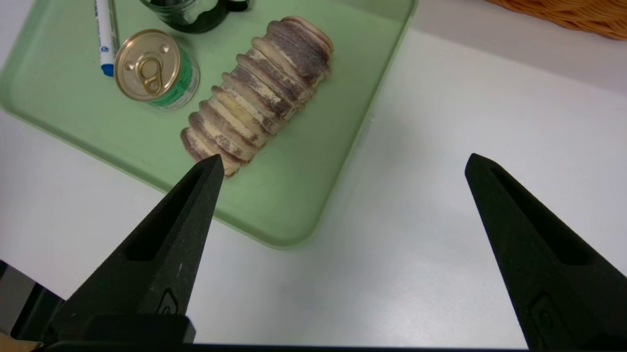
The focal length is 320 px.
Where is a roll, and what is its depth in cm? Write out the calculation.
Pixel: (259, 92)
Opposite edges: (229, 72), (288, 121)
Span in pixels = √((288 - 229)² + (121 - 72)²) = 77 px
Actual span ≈ 6.2 cm
Depth = focal length × actual span / span in pixels = 320 × 6.2 / 77 = 25.8 cm
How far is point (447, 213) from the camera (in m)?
0.259
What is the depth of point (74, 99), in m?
0.331
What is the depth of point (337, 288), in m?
0.268
